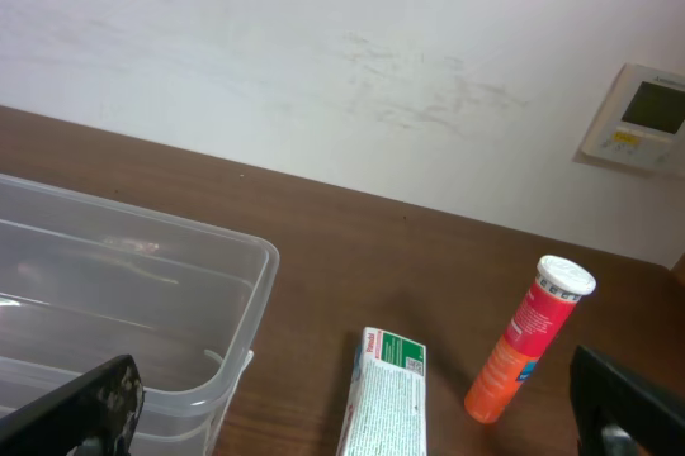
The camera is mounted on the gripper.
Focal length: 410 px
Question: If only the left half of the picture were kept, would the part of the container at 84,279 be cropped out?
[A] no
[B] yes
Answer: A

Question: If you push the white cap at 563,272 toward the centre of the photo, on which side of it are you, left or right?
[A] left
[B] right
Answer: B

